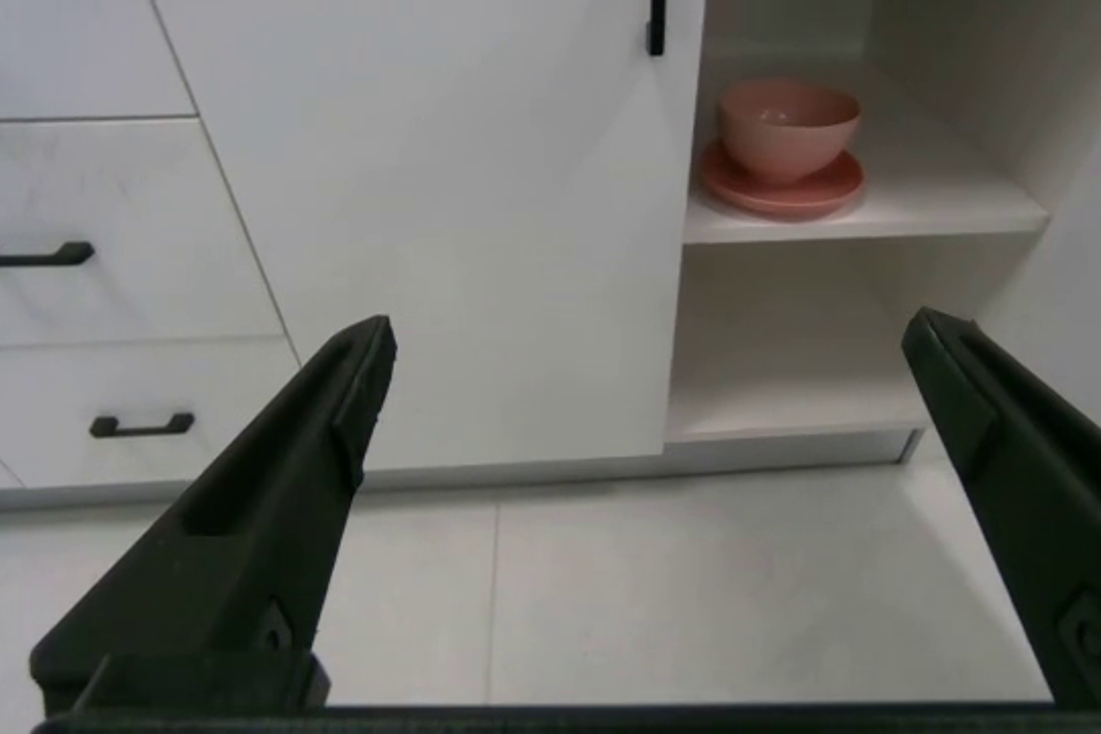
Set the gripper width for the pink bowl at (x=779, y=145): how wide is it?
Approximately 12.7 cm

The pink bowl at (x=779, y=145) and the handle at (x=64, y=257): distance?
Approximately 65.2 cm

